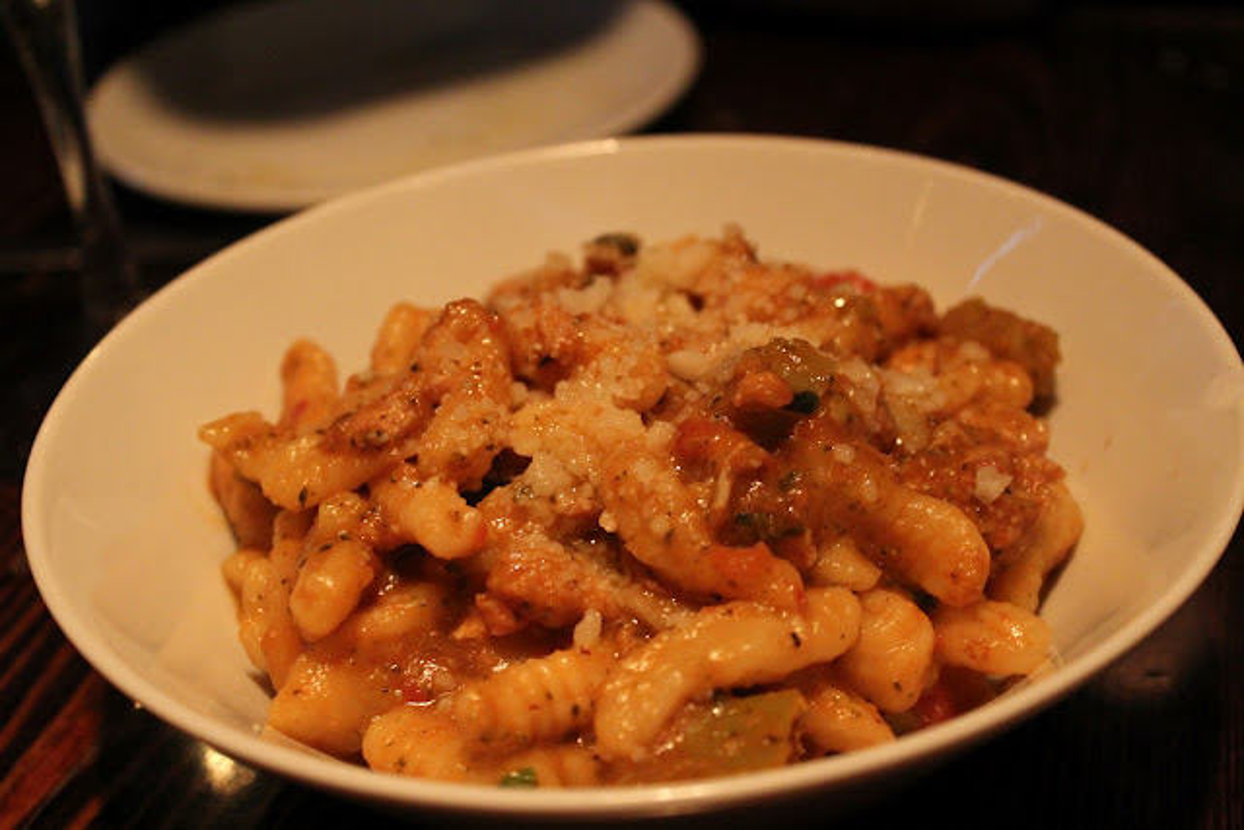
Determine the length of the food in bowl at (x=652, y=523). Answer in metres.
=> 0.140 metres.
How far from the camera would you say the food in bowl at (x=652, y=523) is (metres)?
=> That's 0.275 metres.
